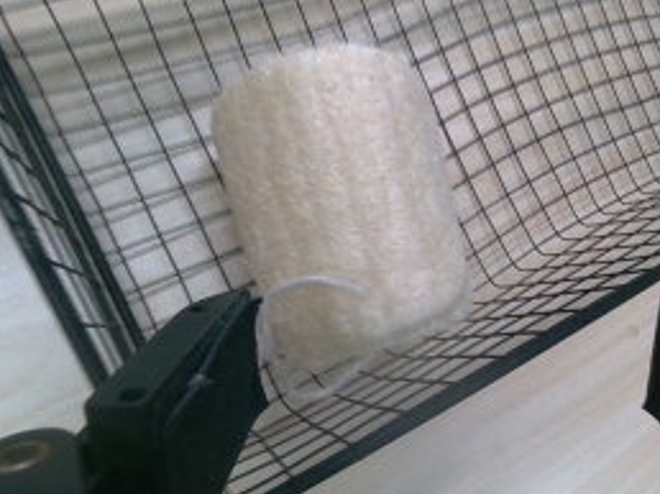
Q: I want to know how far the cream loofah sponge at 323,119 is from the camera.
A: It's about 137 millimeters away.
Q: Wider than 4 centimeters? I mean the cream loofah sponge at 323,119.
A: yes
